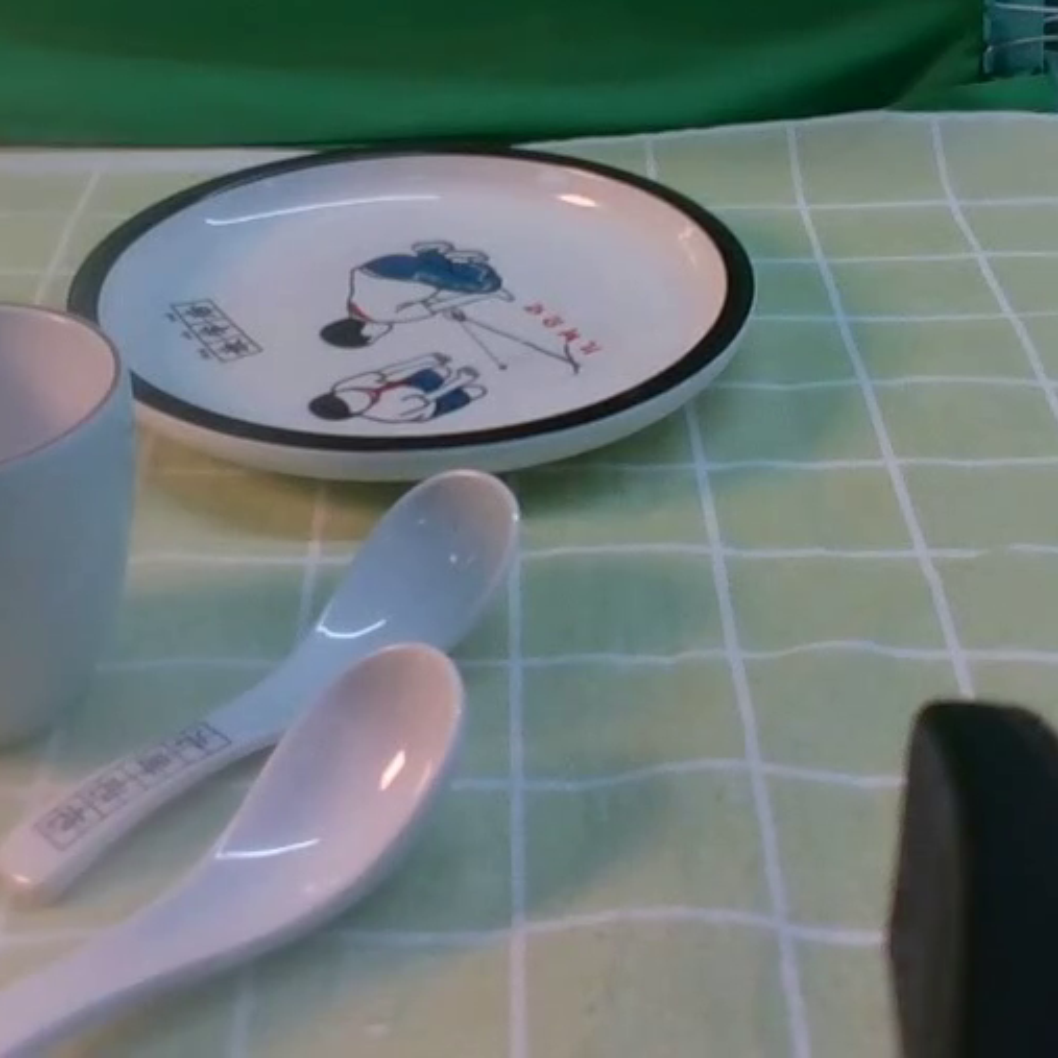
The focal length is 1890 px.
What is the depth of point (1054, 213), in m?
0.618
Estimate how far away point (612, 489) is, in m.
0.472
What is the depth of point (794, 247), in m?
0.599
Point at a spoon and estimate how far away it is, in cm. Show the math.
Location: (439, 549)
Edges: (40, 903), (514, 497)
Apparent size = sqrt((514 - 40)**2 + (903 - 497)**2) = 624 px
Real size ~ 12.9 cm
Distance = focal length * real size / apparent size = 1890 * 12.9 / 624 = 39.1 cm
